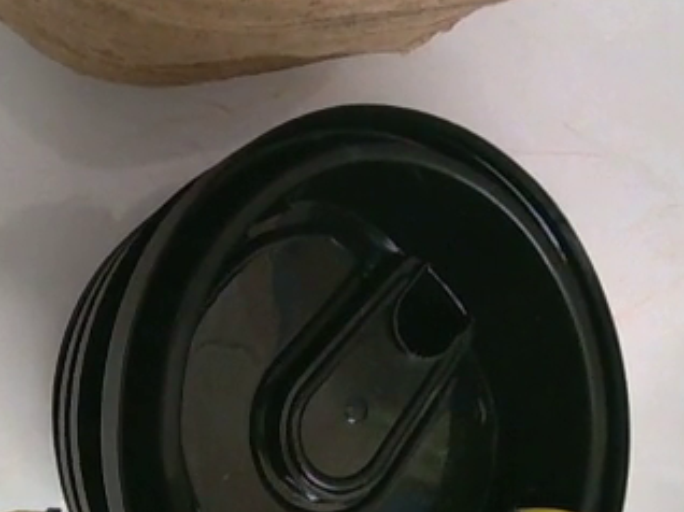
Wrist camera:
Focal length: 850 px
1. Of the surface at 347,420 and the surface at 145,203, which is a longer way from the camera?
The surface at 145,203 is further.
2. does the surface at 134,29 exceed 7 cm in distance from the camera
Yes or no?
Yes.
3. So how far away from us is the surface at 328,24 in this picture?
10.8 cm, roughly.
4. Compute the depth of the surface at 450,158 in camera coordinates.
Roughly 13.7 cm from the viewpoint.
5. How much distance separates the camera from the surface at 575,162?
Maybe 21.3 cm.
